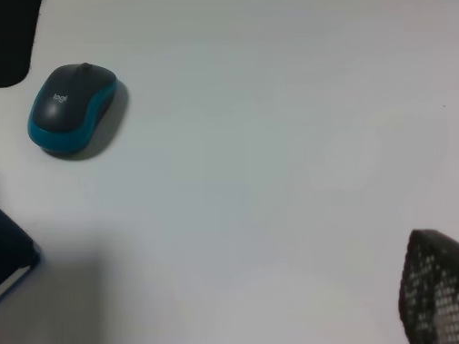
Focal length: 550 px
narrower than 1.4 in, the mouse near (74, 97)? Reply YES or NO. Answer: NO
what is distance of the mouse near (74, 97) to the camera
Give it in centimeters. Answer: It's about 43.4 cm away.
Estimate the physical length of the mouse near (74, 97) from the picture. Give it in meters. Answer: It measures roughly 0.083 m.
